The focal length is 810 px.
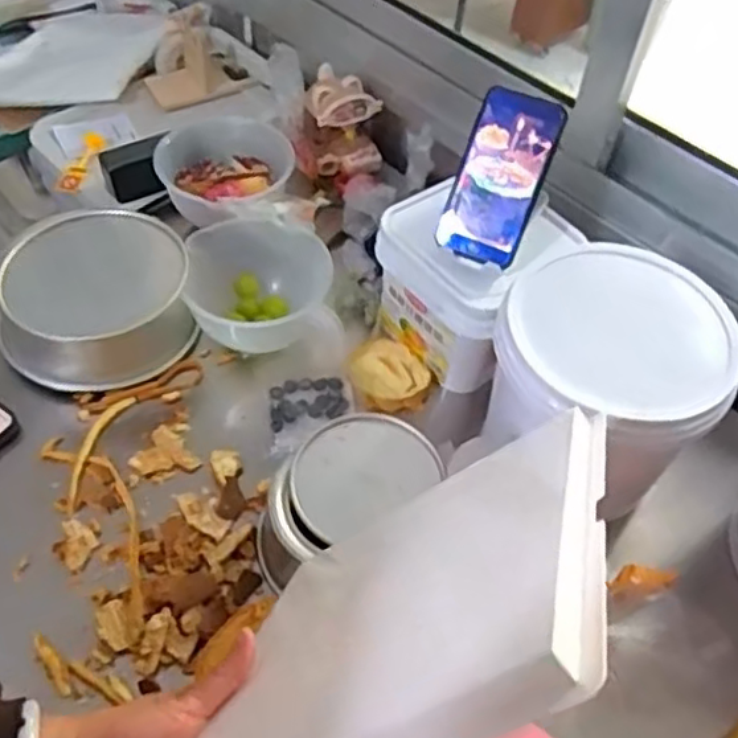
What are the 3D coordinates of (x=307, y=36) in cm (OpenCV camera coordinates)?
(-8.6, -46.2, 112.6)

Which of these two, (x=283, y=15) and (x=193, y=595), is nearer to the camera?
(x=193, y=595)

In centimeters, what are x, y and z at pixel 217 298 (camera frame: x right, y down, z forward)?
(-16.7, -7.8, 89.0)

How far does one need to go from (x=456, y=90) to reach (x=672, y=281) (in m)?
0.480

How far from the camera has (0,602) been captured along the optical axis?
0.692 meters

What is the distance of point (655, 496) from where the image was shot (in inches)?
32.14

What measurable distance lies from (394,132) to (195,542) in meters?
0.615

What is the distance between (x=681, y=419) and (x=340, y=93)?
1.962 feet

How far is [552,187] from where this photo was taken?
0.862 m

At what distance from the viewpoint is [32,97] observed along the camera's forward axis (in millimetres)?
1166

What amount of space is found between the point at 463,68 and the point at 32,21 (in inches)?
27.72

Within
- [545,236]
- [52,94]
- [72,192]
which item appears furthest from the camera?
[52,94]

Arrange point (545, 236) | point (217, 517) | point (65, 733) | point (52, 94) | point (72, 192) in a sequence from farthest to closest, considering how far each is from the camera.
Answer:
point (52, 94)
point (72, 192)
point (545, 236)
point (217, 517)
point (65, 733)

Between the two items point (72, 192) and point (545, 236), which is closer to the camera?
point (545, 236)

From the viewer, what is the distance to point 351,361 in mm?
870

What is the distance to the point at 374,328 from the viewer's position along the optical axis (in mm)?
910

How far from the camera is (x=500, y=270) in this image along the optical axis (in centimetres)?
76.5

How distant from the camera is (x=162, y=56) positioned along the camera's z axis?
3.869 feet

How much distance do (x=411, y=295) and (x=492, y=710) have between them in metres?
0.529

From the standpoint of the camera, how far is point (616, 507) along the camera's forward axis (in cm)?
75.0

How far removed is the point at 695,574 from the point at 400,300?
40.1 cm

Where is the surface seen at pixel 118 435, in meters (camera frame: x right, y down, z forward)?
(-0.253, 0.066, 0.815)

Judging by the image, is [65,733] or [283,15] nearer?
[65,733]
